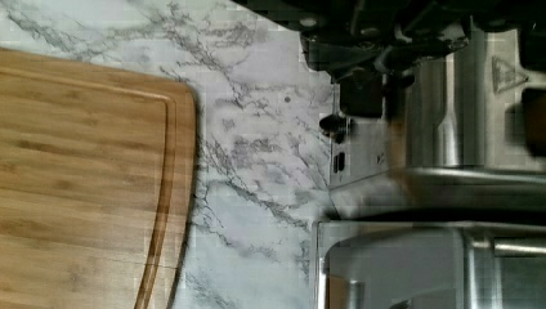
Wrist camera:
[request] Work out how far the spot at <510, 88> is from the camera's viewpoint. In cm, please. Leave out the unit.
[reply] 21.3
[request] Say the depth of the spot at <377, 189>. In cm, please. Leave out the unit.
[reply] 25.5
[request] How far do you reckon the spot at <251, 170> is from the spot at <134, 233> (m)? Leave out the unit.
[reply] 0.117
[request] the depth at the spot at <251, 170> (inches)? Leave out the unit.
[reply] 15.0
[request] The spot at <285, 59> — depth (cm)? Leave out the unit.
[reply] 40.5
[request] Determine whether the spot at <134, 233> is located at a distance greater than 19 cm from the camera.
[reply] yep
